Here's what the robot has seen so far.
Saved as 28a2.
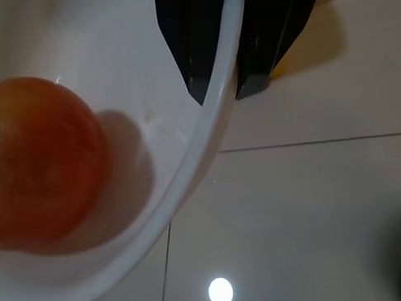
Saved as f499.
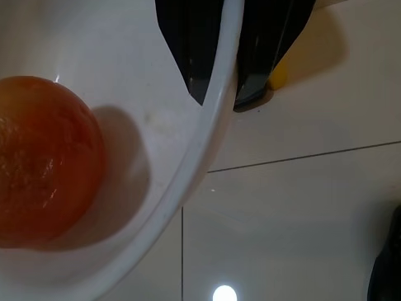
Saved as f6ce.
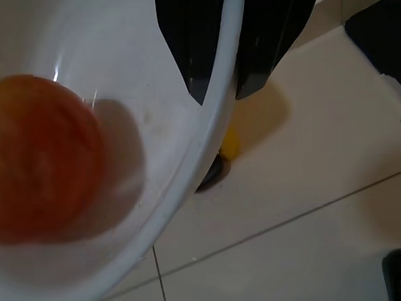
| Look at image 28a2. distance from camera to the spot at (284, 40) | 72 mm |
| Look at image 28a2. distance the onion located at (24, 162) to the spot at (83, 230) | 36 mm |
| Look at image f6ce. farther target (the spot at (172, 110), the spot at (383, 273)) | the spot at (383, 273) |
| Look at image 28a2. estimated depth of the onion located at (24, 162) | 108 mm |
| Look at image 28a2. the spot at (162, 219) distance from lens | 74 mm |
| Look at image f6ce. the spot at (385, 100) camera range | 635 mm |
